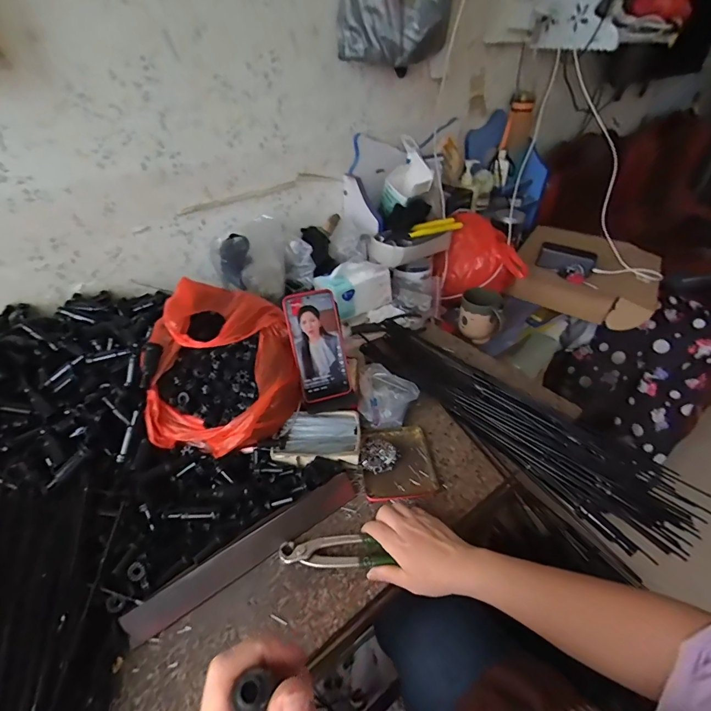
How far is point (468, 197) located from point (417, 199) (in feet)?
0.658

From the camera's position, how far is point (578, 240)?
1.053m

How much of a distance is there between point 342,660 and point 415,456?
80.2cm

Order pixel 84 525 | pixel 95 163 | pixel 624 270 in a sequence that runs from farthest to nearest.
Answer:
pixel 624 270 > pixel 95 163 > pixel 84 525

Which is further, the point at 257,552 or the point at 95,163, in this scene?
the point at 95,163

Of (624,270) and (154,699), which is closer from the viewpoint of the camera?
(154,699)

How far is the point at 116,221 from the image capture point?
67.2 centimetres

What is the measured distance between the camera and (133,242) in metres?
0.706

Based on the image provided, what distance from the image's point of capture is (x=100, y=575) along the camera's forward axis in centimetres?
41.6

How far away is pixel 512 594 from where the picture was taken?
0.373 meters

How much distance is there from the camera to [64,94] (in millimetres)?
562

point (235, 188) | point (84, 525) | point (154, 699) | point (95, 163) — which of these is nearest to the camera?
point (154, 699)

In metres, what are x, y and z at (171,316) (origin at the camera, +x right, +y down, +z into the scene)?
(-0.267, -0.056, 0.557)

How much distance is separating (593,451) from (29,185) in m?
0.930

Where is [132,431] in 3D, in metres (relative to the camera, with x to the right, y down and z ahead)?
(-0.292, 0.099, 0.502)

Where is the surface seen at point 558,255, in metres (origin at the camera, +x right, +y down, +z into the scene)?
(0.528, -0.260, 1.001)

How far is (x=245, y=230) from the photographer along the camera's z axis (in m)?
0.737

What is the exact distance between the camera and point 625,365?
3.913ft

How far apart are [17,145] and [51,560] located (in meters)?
0.562

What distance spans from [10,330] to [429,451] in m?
0.677

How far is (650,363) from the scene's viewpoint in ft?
3.746

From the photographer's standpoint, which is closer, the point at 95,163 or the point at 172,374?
the point at 172,374

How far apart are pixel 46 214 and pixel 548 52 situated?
48.81 inches
